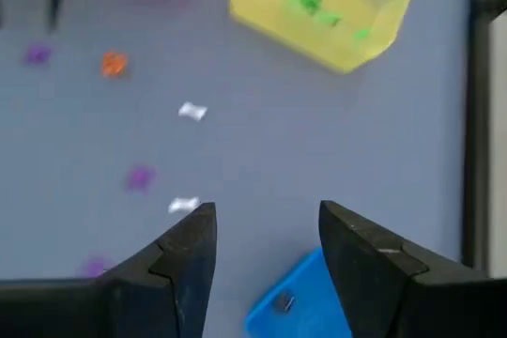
Someone who gets it wrong says the white bone near (192,111) is on which side of the gripper in the camera view, right or left?
A. left B. right
B
If this photo were flipped vertically, which side would the yellow bin near (342,31) be on, left or right?
A. left B. right
B
